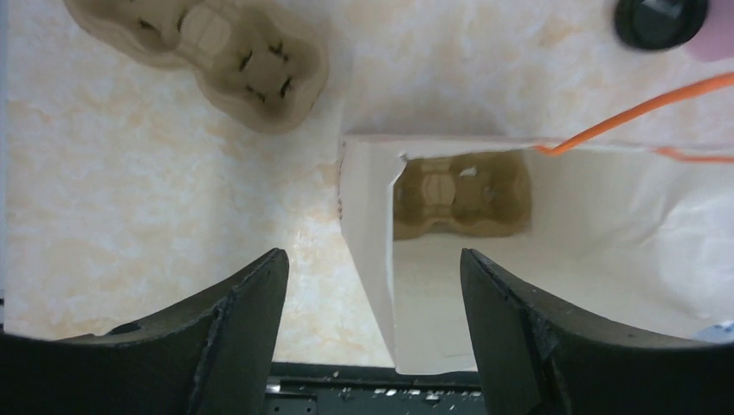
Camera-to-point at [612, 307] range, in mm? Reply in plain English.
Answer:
By my estimate, the point at [612, 307] is 280mm from the camera.
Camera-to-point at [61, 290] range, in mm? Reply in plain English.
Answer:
By my estimate, the point at [61, 290] is 403mm from the camera.
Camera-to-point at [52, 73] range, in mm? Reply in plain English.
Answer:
By my estimate, the point at [52, 73] is 363mm from the camera.
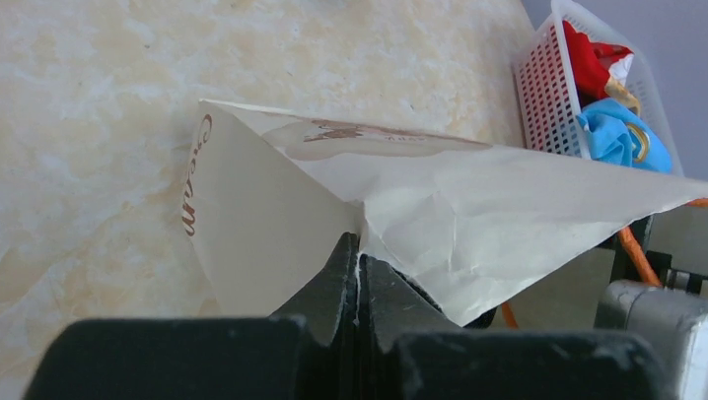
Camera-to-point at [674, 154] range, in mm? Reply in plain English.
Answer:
By my estimate, the point at [674, 154] is 632mm from the camera.
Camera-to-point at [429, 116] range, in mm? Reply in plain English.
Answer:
By my estimate, the point at [429, 116] is 518mm from the camera.
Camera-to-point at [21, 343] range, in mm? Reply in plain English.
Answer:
By my estimate, the point at [21, 343] is 259mm from the camera.
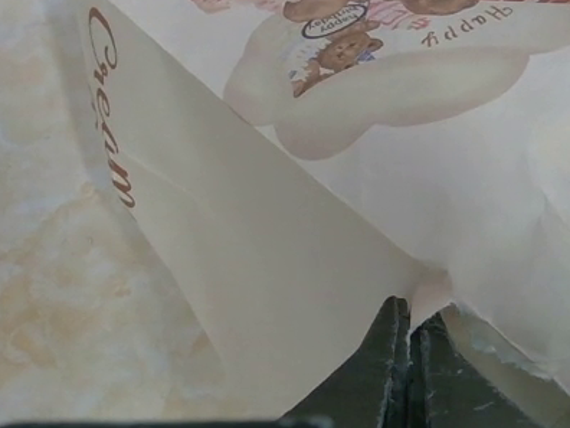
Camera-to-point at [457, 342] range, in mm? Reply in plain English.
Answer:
By my estimate, the point at [457, 342] is 116mm from the camera.
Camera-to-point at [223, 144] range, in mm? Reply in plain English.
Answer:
By my estimate, the point at [223, 144] is 213mm from the camera.
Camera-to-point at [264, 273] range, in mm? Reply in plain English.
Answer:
By my estimate, the point at [264, 273] is 212mm from the camera.
